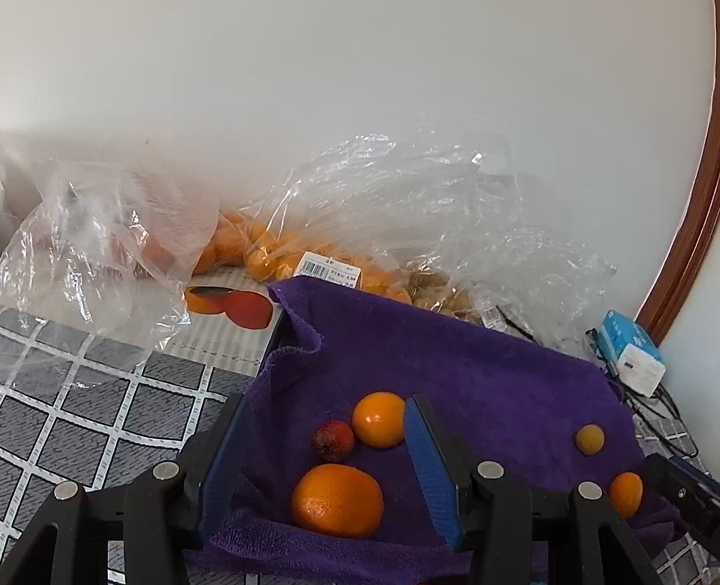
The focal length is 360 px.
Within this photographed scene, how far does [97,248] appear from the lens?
21.0 cm

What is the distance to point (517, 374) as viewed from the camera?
30.9 cm

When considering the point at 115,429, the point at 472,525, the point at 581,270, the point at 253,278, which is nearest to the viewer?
the point at 472,525

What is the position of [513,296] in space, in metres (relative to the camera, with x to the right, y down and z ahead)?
(0.168, 0.003, 0.361)

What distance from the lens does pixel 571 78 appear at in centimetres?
34.7

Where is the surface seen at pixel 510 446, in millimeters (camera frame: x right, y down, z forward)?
(114, 112, 230)

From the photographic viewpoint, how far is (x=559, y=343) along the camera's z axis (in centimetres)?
40.1

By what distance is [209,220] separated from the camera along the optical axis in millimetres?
288

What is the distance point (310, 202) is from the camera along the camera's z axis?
343 millimetres

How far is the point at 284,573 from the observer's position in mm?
118

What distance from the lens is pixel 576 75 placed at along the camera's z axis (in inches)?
13.55

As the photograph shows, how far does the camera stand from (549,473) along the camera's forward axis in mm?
214

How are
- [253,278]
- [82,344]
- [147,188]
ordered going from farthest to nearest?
[253,278]
[147,188]
[82,344]

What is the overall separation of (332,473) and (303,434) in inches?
2.37

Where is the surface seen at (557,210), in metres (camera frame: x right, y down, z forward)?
(0.277, -0.117, 0.434)

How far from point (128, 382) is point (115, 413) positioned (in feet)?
0.08

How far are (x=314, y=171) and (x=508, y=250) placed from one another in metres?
0.23

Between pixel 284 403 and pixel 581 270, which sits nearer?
pixel 284 403

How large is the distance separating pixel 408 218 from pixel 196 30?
32.7cm

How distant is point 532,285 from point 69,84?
0.64 metres

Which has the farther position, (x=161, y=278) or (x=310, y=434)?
(x=161, y=278)

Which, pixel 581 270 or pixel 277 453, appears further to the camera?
pixel 581 270

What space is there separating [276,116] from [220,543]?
1.262 ft
